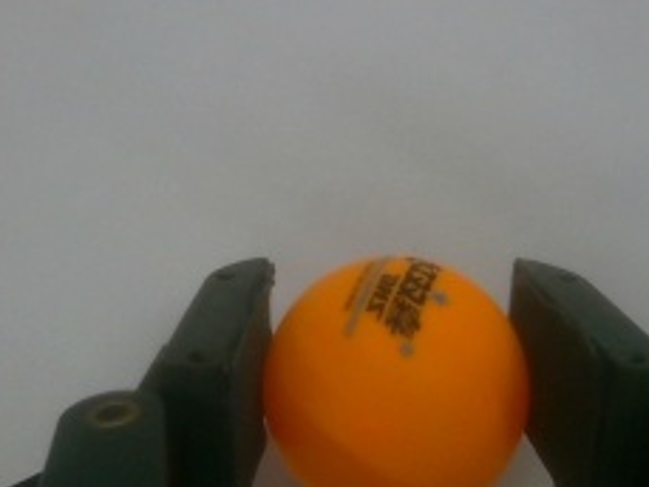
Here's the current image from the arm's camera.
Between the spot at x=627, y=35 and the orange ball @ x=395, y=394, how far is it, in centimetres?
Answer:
~14.7 centimetres
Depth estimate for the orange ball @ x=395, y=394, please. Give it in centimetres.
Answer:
~6.7 centimetres
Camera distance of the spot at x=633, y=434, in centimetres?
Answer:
~6.7 centimetres
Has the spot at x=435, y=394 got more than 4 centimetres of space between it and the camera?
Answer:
yes
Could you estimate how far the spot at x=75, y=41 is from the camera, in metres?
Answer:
~0.164 metres
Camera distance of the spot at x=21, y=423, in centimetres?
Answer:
~11.3 centimetres
